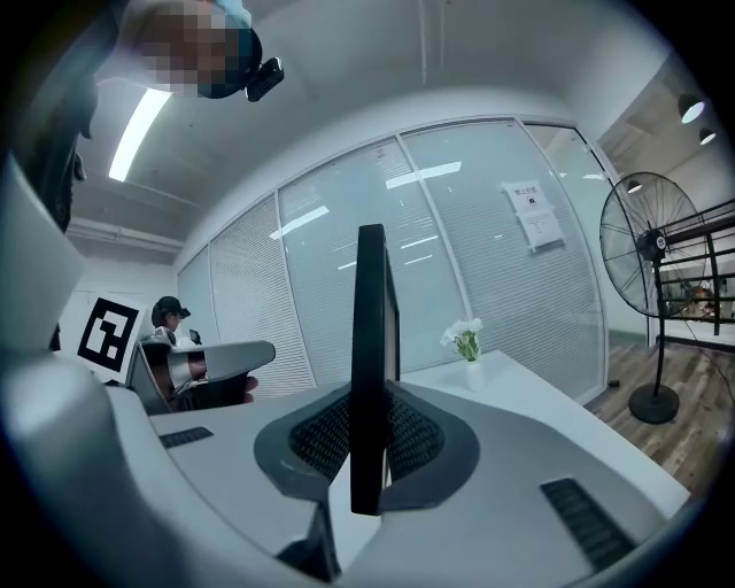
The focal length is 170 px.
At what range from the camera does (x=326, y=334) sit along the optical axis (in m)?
1.093

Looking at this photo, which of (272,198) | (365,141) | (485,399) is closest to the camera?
(485,399)

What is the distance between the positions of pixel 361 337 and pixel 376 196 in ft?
3.813

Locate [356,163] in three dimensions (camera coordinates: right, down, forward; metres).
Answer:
(-0.101, -0.959, 1.102)

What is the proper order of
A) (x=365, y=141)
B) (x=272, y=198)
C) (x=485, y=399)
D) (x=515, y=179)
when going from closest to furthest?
(x=485, y=399) → (x=515, y=179) → (x=365, y=141) → (x=272, y=198)

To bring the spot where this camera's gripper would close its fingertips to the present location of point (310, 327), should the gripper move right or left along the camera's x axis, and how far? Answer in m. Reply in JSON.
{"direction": "left", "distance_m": 0.395}

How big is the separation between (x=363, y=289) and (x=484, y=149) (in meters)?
1.511

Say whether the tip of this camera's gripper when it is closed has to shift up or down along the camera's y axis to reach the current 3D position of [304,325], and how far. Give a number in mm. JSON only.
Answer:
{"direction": "down", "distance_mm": 167}

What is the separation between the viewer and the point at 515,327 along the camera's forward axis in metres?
0.827

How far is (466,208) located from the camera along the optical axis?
36.10 inches

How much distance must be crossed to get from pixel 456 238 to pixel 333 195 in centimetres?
87.7

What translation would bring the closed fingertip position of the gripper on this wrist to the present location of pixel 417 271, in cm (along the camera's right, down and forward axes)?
(28.1, -18.0, 87.6)

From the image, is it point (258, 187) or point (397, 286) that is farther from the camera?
point (258, 187)

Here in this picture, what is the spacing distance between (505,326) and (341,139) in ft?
5.911

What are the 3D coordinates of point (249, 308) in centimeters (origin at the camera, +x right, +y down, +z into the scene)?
(-100.0, 12.4, 126.8)

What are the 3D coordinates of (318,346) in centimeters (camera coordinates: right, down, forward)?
(-34.4, 35.3, 110.4)

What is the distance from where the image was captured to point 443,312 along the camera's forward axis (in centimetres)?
93.8

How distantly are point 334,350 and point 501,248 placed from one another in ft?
3.960

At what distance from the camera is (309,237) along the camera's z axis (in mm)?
1156

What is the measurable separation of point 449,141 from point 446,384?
1540 millimetres

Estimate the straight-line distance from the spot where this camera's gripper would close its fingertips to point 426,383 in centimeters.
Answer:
81.7

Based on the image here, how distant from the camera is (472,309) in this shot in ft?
2.943

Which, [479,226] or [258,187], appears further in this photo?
[258,187]

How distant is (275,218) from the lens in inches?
48.81

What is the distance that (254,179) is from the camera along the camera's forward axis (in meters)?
1.346

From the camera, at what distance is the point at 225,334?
1352mm

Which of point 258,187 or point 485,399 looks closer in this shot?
point 485,399
